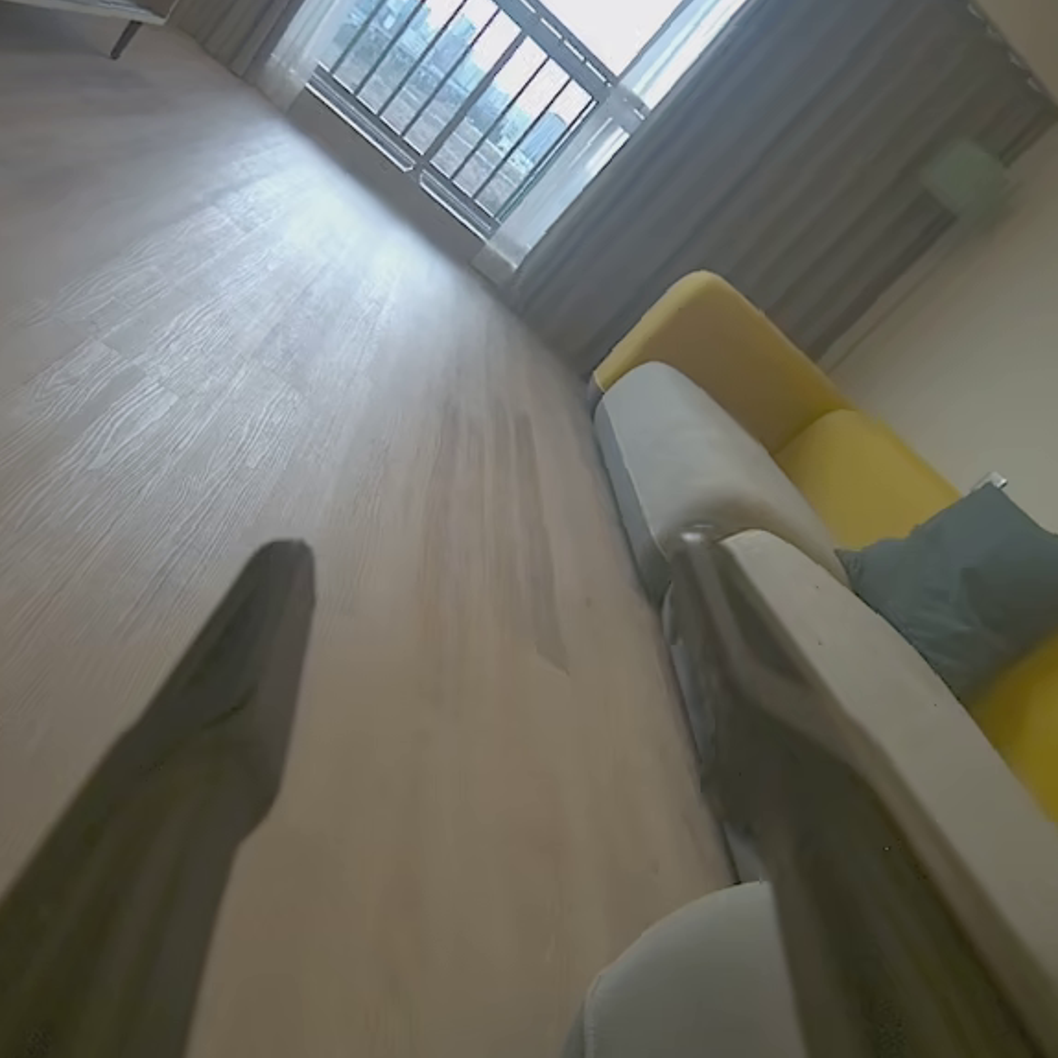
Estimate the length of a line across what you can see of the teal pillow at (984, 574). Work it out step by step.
Actual span ≈ 37.3 cm
Endpoints: (938, 513), (1036, 642)
Apparent span = √((1036 − 938)² + (642 − 513)²) = 162 px
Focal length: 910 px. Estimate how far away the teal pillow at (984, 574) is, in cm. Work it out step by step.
Distance from the camera = focal length × actual span ÷ apparent span = 910 × 37.3 ÷ 162 = 209.5 cm
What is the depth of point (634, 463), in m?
2.501
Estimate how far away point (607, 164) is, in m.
3.713
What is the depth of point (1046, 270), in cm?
322.9
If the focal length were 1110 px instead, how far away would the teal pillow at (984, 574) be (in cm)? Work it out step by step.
Distance from the camera = focal length × actual span ÷ apparent span = 1110 × 37.3 ÷ 162 = 255.6 cm
